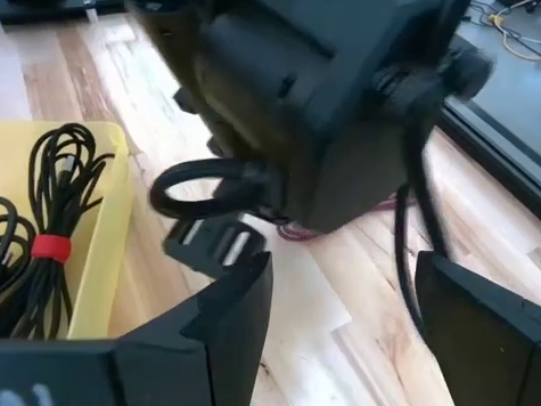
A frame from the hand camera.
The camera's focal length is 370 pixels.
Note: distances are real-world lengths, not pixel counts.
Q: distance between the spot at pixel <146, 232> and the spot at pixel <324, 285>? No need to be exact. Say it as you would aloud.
One hundred fifty-two millimetres.

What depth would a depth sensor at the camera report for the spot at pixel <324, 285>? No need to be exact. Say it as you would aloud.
Two hundred eighty-nine millimetres.

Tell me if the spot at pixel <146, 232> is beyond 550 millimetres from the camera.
No.

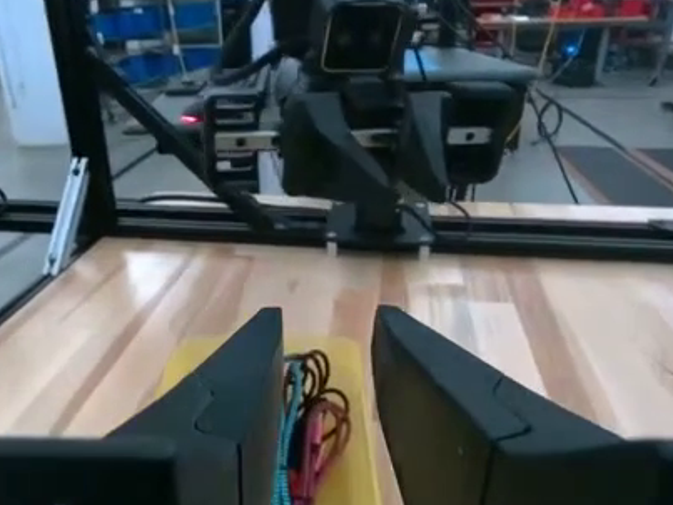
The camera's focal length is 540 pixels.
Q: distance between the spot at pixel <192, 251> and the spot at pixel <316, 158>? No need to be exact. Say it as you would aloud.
Three hundred ninety-seven millimetres.

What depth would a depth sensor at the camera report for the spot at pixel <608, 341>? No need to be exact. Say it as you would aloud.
Five hundred one millimetres.

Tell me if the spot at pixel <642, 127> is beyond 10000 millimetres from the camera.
No.

